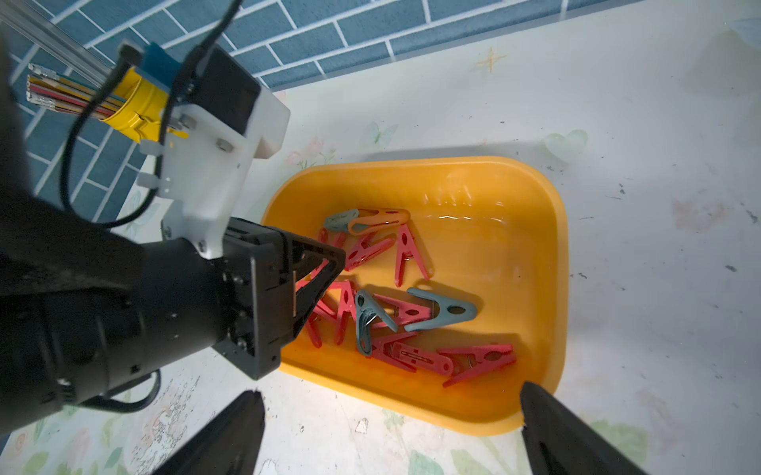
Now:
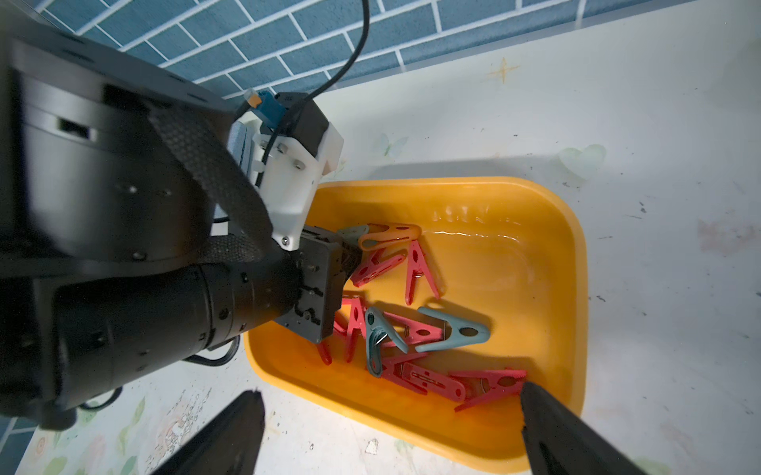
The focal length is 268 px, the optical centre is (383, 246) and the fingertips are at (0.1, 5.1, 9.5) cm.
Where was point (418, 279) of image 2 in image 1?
[407, 262]
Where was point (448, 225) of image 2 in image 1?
[437, 209]
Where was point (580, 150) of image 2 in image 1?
[563, 135]
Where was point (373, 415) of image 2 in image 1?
[365, 389]
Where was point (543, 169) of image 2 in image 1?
[528, 154]
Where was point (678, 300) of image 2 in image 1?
[654, 275]
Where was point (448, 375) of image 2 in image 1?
[436, 352]
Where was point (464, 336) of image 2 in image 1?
[452, 314]
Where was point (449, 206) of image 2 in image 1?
[437, 189]
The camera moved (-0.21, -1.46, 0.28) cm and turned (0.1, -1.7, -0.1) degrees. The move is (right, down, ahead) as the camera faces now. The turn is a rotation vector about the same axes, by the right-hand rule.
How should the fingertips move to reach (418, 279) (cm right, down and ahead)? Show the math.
Match in image 1: (407, 262)
Lens distortion: small
Without the rotation = (407, 262) rotated by (-0.1, 1.7, 0.1) degrees = (415, 263)
Parallax in y = 263 − 279 = -16 px
Pixels from centre = 263 − 246 = 17 px
Depth = (focal length × move down − pixels from centre × move ahead) / parallax = (268 × (-1.46) − 17 × 0.28) / (-16) = (-391.28 − 4.76) / (-16) = -396.04 / (-16) = 24.8 cm
Right of the camera ≈ 3.2 cm
Down from the camera ≈ 2.9 cm
Offset = (right, down, depth) − fingertips = (3.2, 2.9, 24.8) − (0.1, 5.1, 9.5) = (3.1, -2.2, 15.3) cm
Between the fingers? no
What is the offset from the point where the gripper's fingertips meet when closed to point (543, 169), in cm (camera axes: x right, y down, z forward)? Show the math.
Match in image 1: (528, 154)
Lens distortion: small, but non-square pixels can throw off triangulation
Depth ≈ 25.0 cm
Right of the camera ≈ 14.9 cm
Down from the camera ≈ -6.7 cm
Offset = (right, down, depth) − fingertips = (14.9, -6.7, 25.0) − (0.1, 5.1, 9.5) = (14.8, -11.8, 15.5) cm
Between the fingers? no
